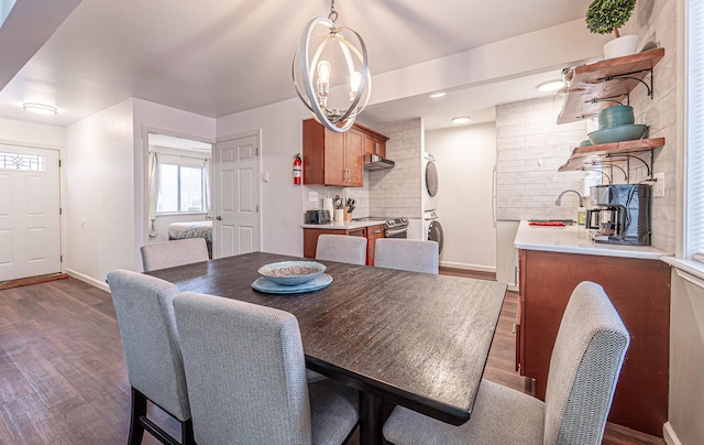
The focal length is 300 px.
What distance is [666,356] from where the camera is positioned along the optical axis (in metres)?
1.45

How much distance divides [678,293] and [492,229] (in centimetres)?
354

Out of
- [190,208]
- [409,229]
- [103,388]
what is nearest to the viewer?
[103,388]

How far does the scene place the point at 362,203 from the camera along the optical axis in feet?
16.0

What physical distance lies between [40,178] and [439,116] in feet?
20.6

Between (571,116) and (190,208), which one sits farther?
(190,208)

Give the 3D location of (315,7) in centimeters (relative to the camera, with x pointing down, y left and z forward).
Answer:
(-142, 24, 197)

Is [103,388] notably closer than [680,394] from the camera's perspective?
No

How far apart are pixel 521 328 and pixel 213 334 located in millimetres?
1765

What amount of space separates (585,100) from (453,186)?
3.11m

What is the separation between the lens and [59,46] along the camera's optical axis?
95.0 inches

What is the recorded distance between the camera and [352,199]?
14.6 ft

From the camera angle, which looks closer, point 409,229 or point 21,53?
point 21,53

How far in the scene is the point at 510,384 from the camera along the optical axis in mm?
1939

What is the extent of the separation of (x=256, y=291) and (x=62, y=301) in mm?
3818

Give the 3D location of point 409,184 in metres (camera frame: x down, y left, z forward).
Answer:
(-0.59, -0.89, 4.60)

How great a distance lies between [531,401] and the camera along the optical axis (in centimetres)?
104

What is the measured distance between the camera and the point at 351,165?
13.0 feet

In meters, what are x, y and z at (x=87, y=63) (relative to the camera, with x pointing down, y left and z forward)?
(-1.44, 2.40, 2.70)

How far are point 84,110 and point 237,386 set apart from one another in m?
5.05

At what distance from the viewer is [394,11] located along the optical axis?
2.01 m

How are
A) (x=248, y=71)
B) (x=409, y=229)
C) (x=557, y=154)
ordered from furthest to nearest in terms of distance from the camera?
1. (x=409, y=229)
2. (x=557, y=154)
3. (x=248, y=71)

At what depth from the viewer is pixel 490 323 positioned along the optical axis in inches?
41.4
